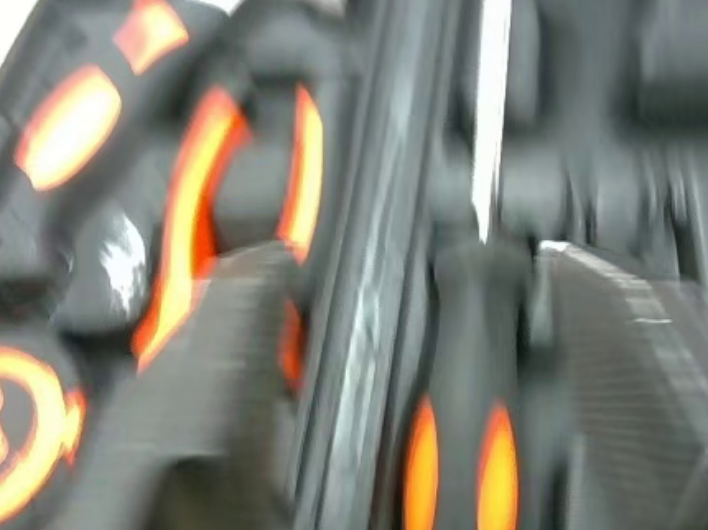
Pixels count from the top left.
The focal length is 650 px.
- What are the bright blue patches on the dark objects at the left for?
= The bright patches there are orange and yellow, not blue, and their purpose isn't clear from the photo.
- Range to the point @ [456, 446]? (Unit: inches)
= 5.1
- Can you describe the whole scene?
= Two blurry, dark gripper fingers reach in over what appears to be an open black tool case. Objects with glowing orange and yellow parts sit on the left, and a slim pale metallic shaft leads to a dark part with two orange patches on the right. A long, shiny dark ridge runs between the two sides.
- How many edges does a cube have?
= Twelve edges.
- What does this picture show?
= It is a blurry close-up of what looks like a dark case of tools with bright orange accents, with two dark gripper fingers in the foreground.
